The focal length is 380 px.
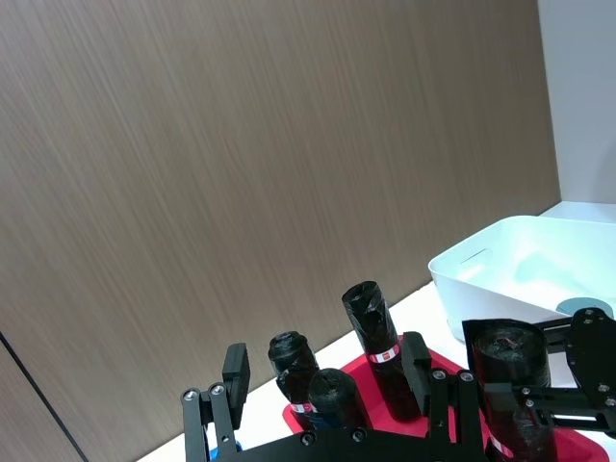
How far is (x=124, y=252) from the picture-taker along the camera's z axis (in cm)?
47.4

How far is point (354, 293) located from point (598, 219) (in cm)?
57.7

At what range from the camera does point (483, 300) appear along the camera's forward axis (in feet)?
1.430

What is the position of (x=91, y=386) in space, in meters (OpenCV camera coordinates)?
(-0.275, 0.202, 0.475)

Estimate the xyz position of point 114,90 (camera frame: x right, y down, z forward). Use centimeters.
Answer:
(-23.2, -16.1, 44.7)

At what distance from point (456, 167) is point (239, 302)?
453 mm

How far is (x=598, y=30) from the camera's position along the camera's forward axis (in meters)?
0.653

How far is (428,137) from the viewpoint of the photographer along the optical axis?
0.656m

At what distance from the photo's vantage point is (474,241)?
556mm

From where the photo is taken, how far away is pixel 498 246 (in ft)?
1.886

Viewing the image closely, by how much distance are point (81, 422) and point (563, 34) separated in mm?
998

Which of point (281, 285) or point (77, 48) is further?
point (281, 285)

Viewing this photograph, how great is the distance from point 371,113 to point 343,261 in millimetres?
241

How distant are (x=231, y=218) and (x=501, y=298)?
350 mm

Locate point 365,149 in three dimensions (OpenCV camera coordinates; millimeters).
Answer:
(89, -122, 605)

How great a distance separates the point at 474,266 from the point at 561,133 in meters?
0.423

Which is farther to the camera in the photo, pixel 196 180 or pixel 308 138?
pixel 308 138

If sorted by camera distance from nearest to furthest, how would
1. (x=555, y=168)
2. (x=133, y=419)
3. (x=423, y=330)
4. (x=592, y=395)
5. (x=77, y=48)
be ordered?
(x=592, y=395) → (x=77, y=48) → (x=133, y=419) → (x=423, y=330) → (x=555, y=168)

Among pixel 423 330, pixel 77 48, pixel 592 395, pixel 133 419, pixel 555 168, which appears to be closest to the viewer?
pixel 592 395

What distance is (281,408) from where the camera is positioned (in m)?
0.522

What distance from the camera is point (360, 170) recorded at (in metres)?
0.607

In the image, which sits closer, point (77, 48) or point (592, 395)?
point (592, 395)

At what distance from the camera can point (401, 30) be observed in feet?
1.982
